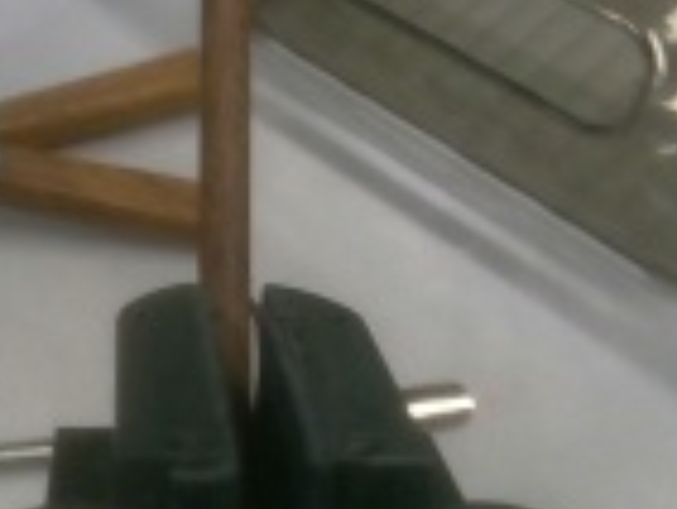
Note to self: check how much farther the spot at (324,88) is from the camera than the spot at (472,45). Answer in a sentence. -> The spot at (324,88) sits deeper in the scene than the spot at (472,45), by 1.6 inches.
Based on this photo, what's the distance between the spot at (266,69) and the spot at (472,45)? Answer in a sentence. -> The spot at (472,45) lies at a distance from the spot at (266,69) of about 2.6 inches.
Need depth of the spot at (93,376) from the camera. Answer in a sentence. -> The spot at (93,376) is at a depth of 9.1 inches.
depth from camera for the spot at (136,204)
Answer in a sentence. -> Along the camera's viewing axis, the spot at (136,204) is 9.8 inches out.
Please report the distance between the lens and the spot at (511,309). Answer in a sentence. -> In this image, the depth of the spot at (511,309) is roughly 10.1 inches.
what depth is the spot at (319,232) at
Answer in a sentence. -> Seen from the camera, the spot at (319,232) lies at a depth of 10.4 inches.
